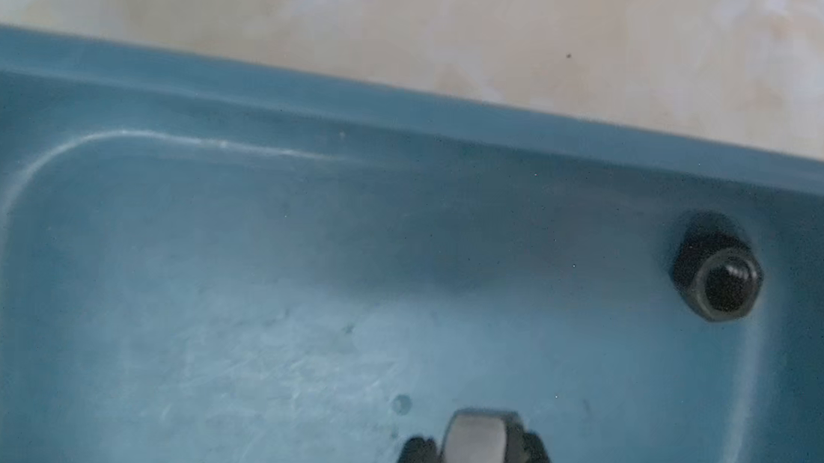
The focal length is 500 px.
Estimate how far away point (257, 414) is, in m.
0.141
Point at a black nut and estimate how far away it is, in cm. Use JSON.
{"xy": [714, 271], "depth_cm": 14.7}
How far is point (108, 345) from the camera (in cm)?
13.3
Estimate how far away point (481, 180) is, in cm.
14.0
